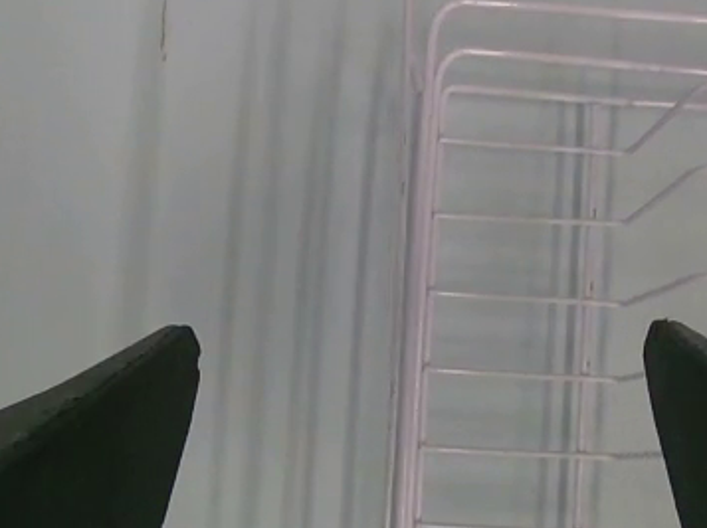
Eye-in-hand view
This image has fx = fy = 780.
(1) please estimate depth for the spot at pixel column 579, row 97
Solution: 31.9 cm
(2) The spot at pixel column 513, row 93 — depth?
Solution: 32.0 cm
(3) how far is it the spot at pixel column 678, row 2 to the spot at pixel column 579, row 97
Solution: 6.2 cm
